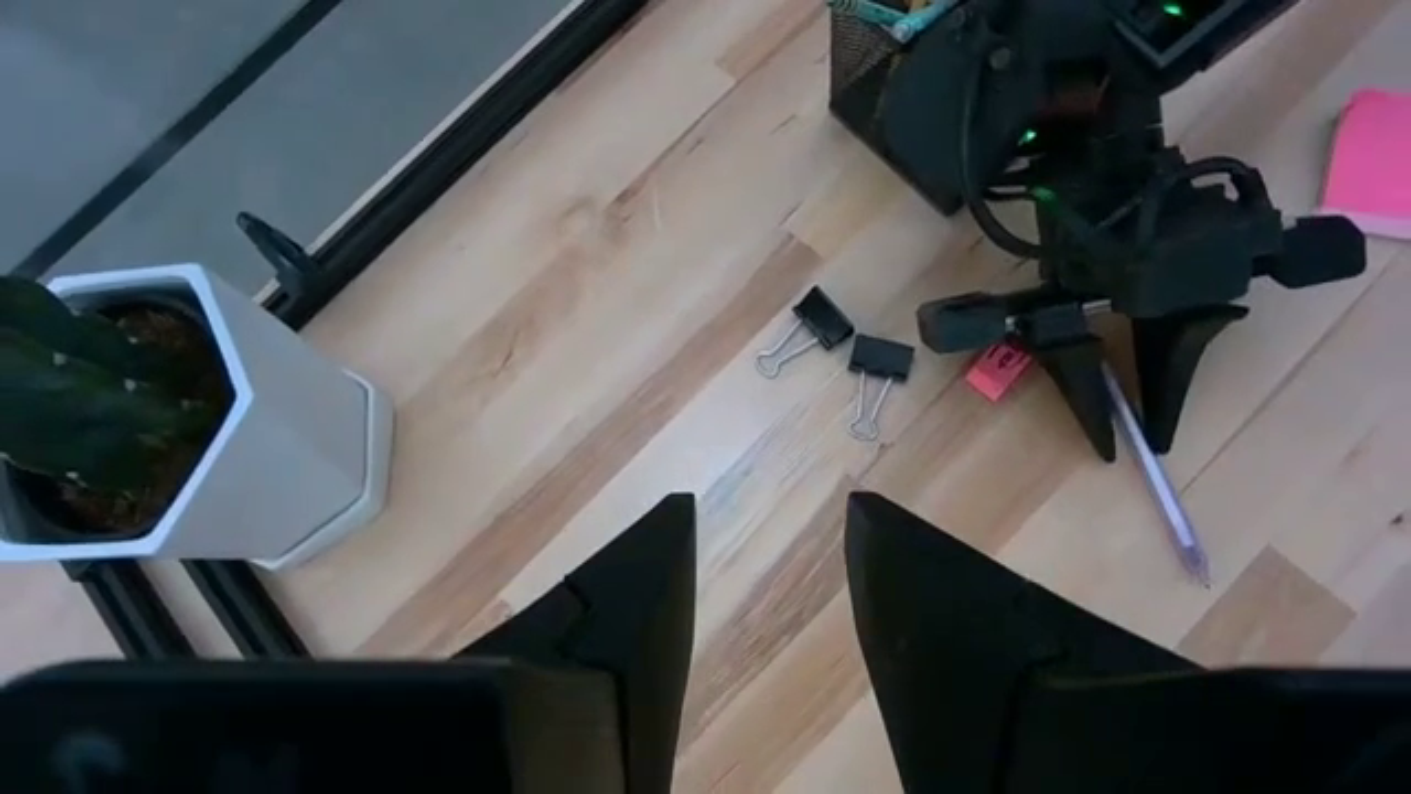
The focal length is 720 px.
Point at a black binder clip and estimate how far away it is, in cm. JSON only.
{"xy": [821, 320], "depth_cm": 40.8}
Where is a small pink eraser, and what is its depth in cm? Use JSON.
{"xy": [1002, 362], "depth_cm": 39.0}
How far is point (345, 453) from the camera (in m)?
0.381
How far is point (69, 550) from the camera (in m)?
0.294
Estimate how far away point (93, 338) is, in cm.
28.2
